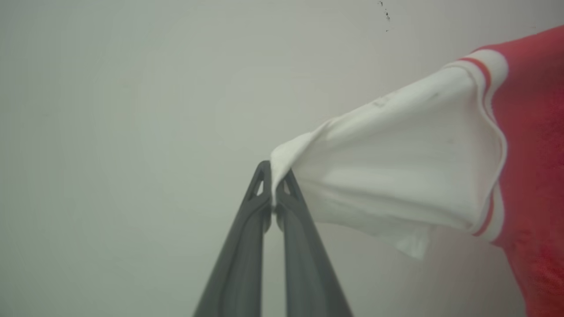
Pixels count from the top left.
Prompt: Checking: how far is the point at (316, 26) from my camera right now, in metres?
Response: The point at (316, 26) sits about 0.364 m away.

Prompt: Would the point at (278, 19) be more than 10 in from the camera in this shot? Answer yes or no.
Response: yes

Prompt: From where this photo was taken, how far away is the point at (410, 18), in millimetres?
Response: Somewhere near 359 mm.

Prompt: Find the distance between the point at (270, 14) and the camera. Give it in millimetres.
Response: Estimated at 357 mm.

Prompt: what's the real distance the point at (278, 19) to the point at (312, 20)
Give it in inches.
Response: It's about 2.3 in.

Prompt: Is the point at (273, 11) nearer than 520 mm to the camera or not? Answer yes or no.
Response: yes

